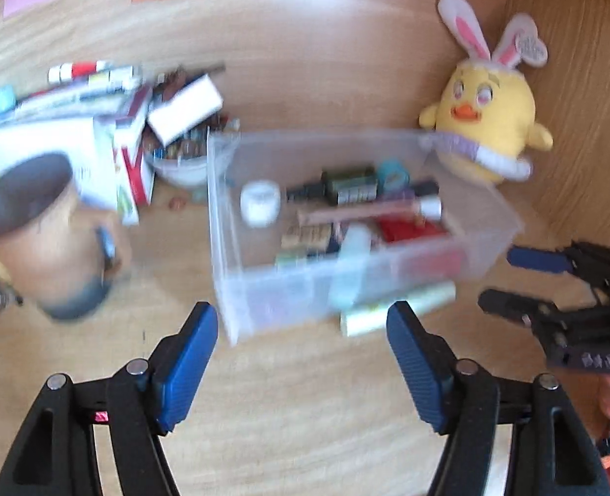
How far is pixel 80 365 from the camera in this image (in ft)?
0.574

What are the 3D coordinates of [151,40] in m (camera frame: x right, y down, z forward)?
(-0.172, -0.229, 0.246)

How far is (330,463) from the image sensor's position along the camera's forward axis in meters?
0.158

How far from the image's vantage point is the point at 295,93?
0.353m

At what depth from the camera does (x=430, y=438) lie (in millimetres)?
170

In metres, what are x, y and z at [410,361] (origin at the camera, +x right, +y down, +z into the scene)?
(0.033, 0.036, 0.087)

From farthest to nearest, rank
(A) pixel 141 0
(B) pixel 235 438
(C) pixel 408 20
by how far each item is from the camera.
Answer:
(C) pixel 408 20, (A) pixel 141 0, (B) pixel 235 438

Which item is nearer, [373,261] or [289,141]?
[373,261]

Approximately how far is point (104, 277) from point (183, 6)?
0.948 ft

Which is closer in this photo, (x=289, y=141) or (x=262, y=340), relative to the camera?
(x=262, y=340)

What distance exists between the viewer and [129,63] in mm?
255

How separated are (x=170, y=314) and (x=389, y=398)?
178 millimetres

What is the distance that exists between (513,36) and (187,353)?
51.1cm

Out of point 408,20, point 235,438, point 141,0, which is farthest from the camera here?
point 408,20

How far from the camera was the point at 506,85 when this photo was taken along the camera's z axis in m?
0.281

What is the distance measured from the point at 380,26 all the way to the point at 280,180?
0.249 metres

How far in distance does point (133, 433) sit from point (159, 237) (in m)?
0.254

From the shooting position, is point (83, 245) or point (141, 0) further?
point (141, 0)

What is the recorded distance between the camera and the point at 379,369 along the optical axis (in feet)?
0.680

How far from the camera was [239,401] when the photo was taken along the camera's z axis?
7.20 inches

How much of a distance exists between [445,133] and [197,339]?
36.9 centimetres

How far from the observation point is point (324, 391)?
0.194 meters

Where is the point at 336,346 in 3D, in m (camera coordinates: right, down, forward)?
(0.024, 0.074, 0.218)
